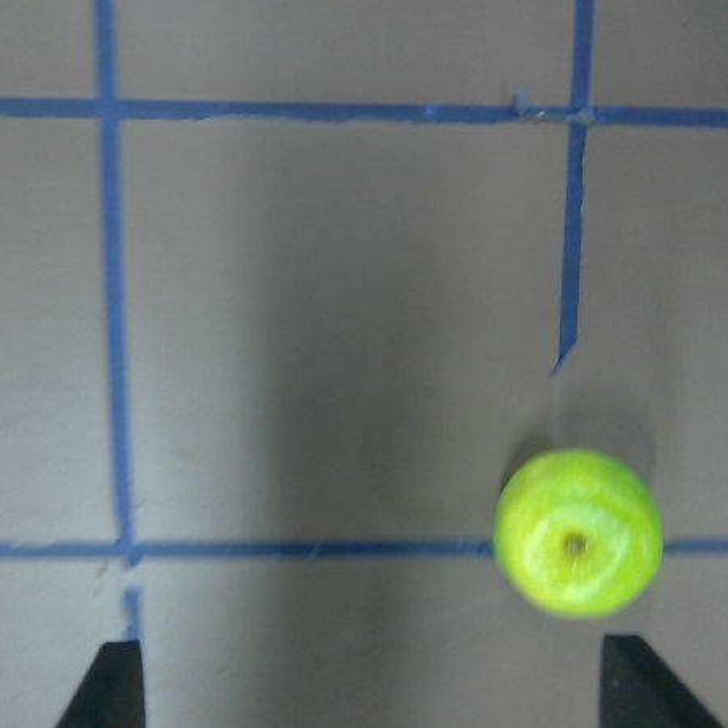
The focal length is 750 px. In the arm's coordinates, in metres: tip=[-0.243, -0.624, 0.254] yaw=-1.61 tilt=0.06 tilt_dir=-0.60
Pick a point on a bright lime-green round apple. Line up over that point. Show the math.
Bright lime-green round apple: at (579, 536)
Where the gripper would land: (320, 461)
Offset right in the picture ≈ 0.125 m
Offset up in the picture ≈ -0.034 m
Picture right, in the arm's axes = (cos(yaw), sin(yaw)) = (cos(-1.61), sin(-1.61)) = (-0.039, -0.999)
Picture up, in the arm's axes = (-sin(yaw), cos(yaw)) = (0.999, -0.039)
Move = offset right * picture right + offset up * picture up = 0.125 * (-0.039, -0.999) + (-0.034) * (0.999, -0.039) = (-0.039, -0.124) m
Target = tip + move = (-0.243, -0.624) + (-0.039, -0.124) = (-0.282, -0.748) m
Length of the move = sqrt((-0.039)^2 + (-0.124)^2) = 0.130 m
Already lined up (within 0.02 m)? 0.130 >= 0.02, so no
